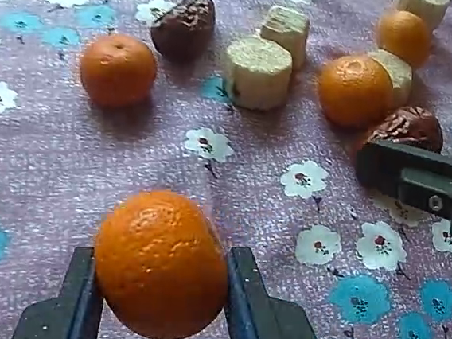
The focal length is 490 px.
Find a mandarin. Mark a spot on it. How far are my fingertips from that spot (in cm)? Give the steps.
Where the fingertips would meet: at (163, 260), depth ≈ 13.1 cm
Mandarin: at (157, 251), depth ≈ 10.1 cm
Forward = object depth - fingertip depth = 10.1 - 13.1 = -3.0 cm
Right of the fingertips ≈ -0.1 cm
Down from the fingertips ≈ -1.0 cm
Total distance = √(forward² + right² + down²) = √((-3.0)² + (-0.1)² + (-1.0)²) = 3.2 cm
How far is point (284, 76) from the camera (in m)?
0.218
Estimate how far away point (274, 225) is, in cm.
18.9
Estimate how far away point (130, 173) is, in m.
0.197
